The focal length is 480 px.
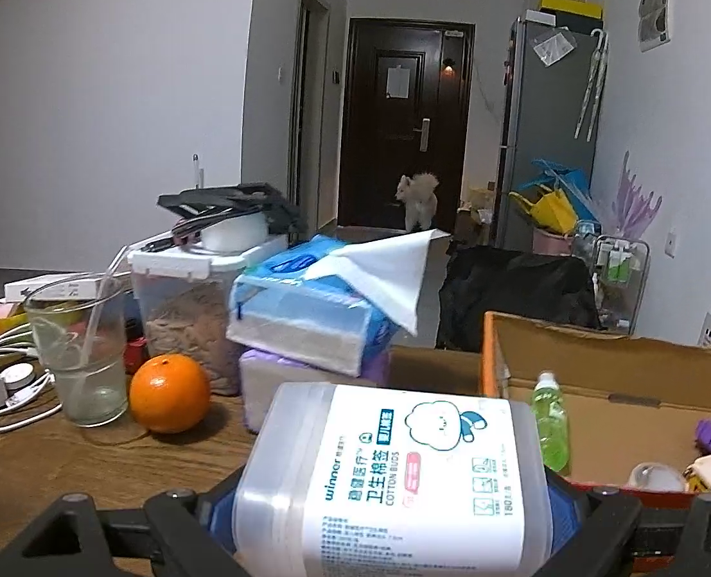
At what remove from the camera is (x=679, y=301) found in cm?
142.8

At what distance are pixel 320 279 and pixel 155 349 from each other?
188mm

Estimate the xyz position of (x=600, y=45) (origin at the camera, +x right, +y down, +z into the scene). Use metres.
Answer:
(1.416, -1.518, 2.355)

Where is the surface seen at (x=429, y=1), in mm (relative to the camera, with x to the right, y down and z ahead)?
(631, -2765, 3958)

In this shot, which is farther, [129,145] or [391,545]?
[129,145]

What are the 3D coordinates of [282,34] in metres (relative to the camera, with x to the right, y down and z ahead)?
(-0.494, -1.665, 2.807)

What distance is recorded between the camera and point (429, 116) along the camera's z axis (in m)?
4.342

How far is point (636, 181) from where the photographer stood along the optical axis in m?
1.921

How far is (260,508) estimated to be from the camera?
10.2 centimetres

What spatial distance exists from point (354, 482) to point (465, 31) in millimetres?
4737

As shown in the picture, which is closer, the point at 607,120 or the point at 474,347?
the point at 474,347

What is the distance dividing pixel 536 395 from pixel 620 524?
0.308 metres

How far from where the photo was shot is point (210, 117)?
2.470 metres

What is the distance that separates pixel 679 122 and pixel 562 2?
1.533 meters

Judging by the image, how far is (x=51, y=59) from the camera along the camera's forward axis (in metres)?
2.486

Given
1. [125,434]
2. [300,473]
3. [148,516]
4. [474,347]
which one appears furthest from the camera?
[474,347]

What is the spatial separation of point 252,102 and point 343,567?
2.771m

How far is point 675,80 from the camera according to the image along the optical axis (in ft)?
4.896

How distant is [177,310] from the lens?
0.382 m

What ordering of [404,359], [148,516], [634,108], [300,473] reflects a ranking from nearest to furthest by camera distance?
[148,516], [300,473], [404,359], [634,108]

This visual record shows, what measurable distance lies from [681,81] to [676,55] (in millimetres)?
129

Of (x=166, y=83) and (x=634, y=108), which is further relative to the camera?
(x=166, y=83)

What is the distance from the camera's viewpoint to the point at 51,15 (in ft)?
7.845
